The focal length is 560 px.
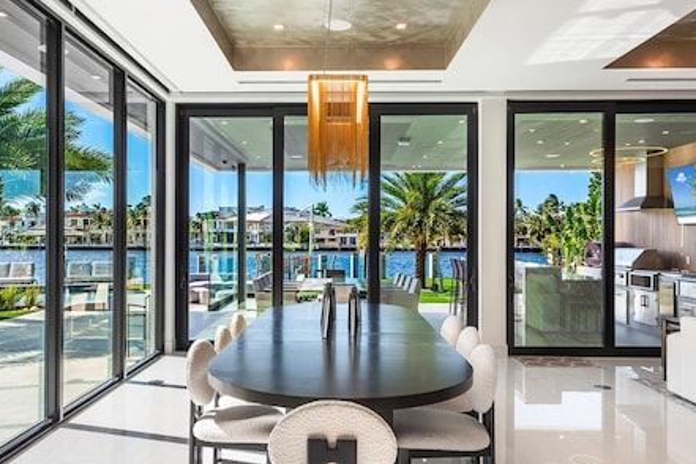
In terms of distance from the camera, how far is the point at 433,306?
6.86 metres

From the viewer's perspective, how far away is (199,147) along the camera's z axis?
6.73 metres

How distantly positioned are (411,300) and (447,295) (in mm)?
467

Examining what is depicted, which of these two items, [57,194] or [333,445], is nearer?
[333,445]

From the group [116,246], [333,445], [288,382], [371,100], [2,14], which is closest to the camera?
[333,445]

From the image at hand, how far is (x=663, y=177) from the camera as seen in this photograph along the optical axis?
7070mm

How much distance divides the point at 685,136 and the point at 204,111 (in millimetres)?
5707

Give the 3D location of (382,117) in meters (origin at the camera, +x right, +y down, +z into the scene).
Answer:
(0.40, -1.34, 6.66)

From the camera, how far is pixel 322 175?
12.5 feet

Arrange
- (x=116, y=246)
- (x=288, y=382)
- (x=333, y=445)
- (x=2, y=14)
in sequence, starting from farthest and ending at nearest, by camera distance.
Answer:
(x=116, y=246) > (x=2, y=14) > (x=288, y=382) > (x=333, y=445)

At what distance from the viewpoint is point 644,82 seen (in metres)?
6.09

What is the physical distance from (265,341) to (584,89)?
16.5 ft

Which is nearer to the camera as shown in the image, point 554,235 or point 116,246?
point 116,246

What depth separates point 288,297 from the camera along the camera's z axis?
265 inches

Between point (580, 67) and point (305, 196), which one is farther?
point (305, 196)

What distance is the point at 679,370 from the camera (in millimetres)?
4904

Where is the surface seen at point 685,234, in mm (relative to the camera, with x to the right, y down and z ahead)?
(4067, 31, 7011)

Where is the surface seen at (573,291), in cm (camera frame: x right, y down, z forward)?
(265, 70, 677)

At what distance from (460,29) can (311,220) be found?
9.10ft

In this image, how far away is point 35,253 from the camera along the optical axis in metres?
3.73

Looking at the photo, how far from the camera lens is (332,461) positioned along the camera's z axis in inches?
69.8

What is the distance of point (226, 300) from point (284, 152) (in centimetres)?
195

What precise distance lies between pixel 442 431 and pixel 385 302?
407 centimetres
